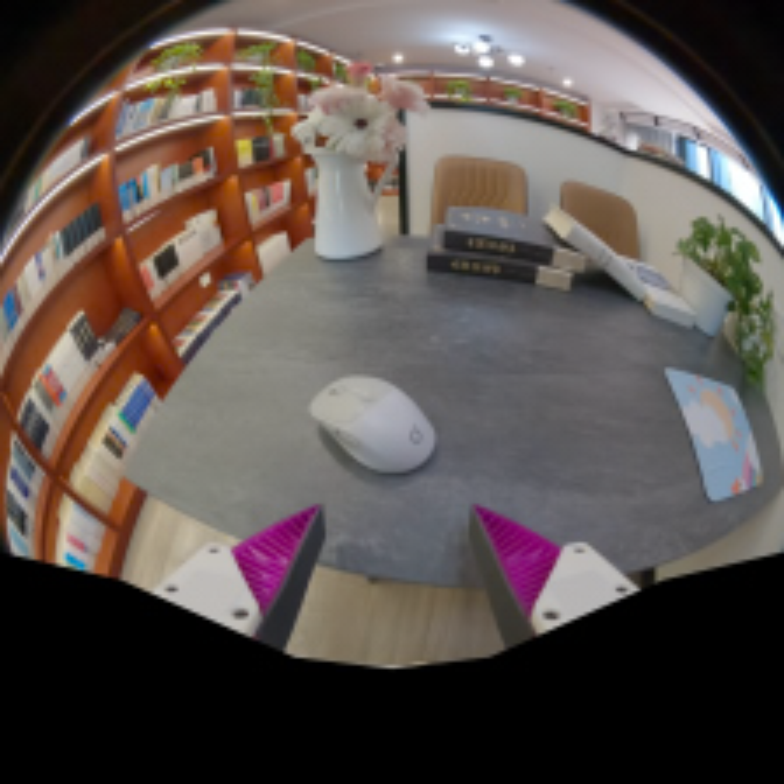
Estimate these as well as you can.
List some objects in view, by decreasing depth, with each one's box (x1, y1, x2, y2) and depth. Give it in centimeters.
- black book: [154, 245, 178, 280]; 105.9 cm
- brown chair: [430, 158, 528, 228]; 104.2 cm
- brown chair: [560, 182, 640, 259]; 78.0 cm
- white flower vase: [308, 147, 396, 259]; 46.1 cm
- black book: [427, 224, 574, 290]; 43.2 cm
- black book: [444, 206, 588, 273]; 41.3 cm
- white book: [542, 206, 648, 301]; 40.5 cm
- white computer mouse: [308, 374, 438, 472]; 21.5 cm

